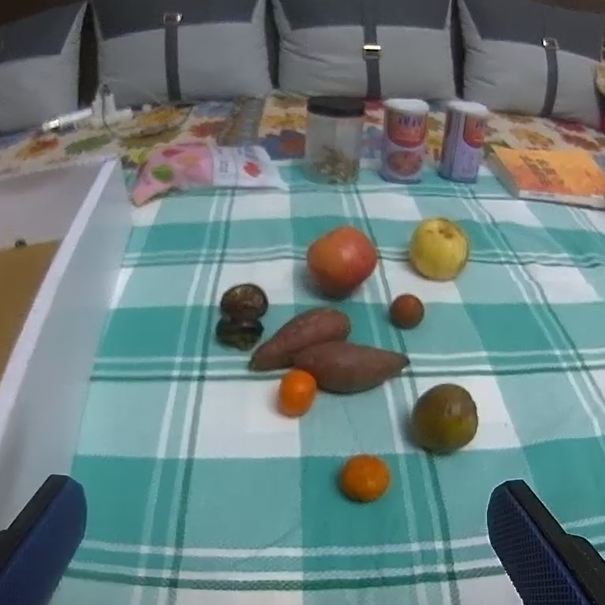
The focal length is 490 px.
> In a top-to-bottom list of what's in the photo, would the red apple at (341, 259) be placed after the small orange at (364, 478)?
no
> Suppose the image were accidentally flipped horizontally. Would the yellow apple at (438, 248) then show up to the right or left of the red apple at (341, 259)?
left
